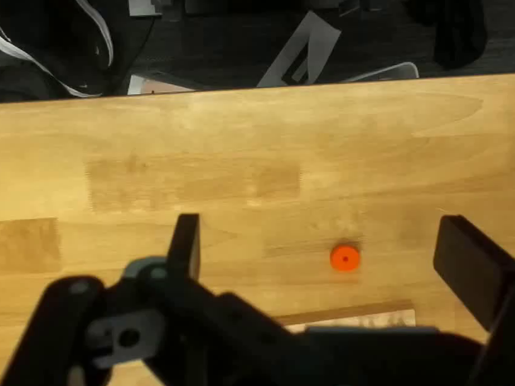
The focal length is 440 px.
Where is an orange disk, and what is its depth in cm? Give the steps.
Location: (346, 257)
Edges: (330, 257), (360, 257)
Apparent size = 360 − 330 = 30 px
Physical size ≈ 3.9 cm
Depth = focal length × physical size / apparent size = 440 × 3.9 / 30 = 57.2 cm
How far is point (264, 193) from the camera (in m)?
0.569
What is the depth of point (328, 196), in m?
0.571
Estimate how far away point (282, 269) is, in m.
0.596
